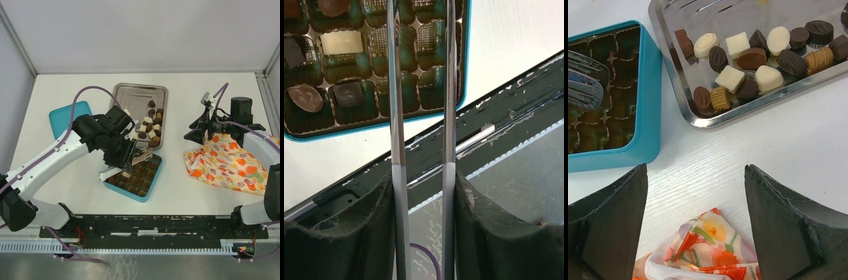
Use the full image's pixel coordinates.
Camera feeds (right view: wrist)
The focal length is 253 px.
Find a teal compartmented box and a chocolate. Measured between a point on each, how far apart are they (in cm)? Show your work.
Teal compartmented box: at (627, 154), depth: about 28.0 cm
Chocolate: at (755, 58), depth: about 30.7 cm
Difference in the image plane: about 18.9 cm
Depth difference = 30.7 - 28.0 = 2.7 cm
Distance = sqrt(difference in the image plane^2 + depth difference^2) = sqrt(18.9^2 + 2.7^2) = 19.1 cm
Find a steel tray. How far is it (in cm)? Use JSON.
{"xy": [725, 15], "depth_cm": 36.4}
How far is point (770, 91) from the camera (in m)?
0.302
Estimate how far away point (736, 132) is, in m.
0.303
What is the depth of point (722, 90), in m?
0.296
